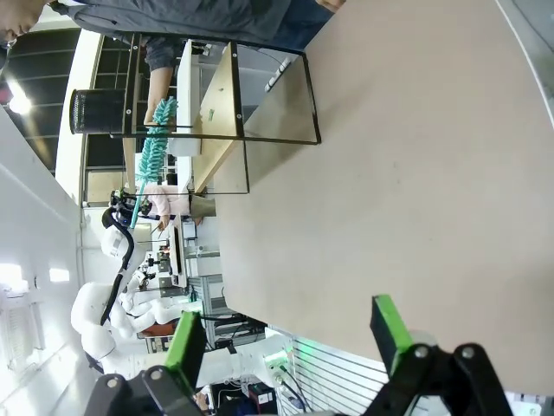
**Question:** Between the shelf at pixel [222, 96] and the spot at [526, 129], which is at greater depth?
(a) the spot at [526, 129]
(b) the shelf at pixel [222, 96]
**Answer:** (b)

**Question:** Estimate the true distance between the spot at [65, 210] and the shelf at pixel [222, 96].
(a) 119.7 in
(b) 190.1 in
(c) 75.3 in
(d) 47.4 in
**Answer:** (b)

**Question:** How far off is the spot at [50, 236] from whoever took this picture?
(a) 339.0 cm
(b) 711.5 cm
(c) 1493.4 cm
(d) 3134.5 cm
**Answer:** (a)

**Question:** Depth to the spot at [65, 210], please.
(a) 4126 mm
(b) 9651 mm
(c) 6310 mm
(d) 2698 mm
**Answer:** (a)

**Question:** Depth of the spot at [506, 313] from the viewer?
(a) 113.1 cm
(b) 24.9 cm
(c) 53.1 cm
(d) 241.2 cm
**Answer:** (b)

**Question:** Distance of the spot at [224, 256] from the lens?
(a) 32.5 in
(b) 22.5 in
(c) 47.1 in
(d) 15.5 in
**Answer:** (c)

